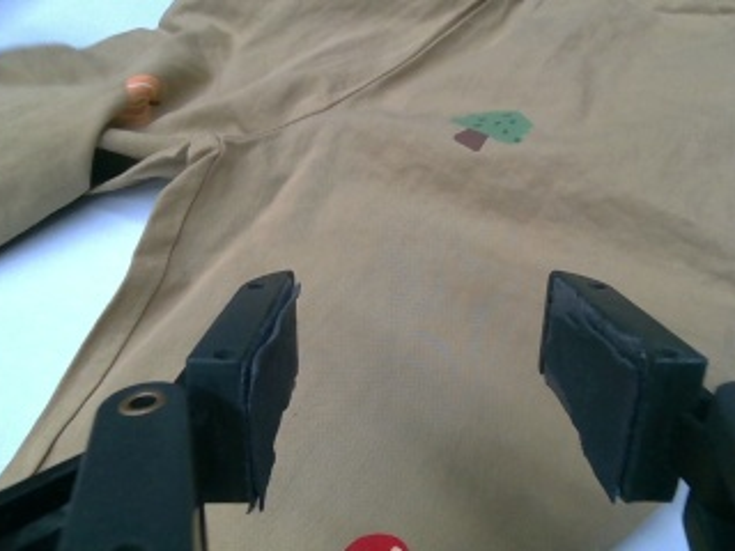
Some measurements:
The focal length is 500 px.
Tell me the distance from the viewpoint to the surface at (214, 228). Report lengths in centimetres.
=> Approx. 20.8 cm.
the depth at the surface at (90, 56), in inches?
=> Approx. 11.3 in.
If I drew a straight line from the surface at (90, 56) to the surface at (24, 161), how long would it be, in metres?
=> Approx. 0.099 m.
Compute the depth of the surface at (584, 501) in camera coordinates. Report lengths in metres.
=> Approx. 0.129 m.
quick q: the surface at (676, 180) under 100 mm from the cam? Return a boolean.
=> False
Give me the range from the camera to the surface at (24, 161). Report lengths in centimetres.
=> Approx. 22.3 cm.
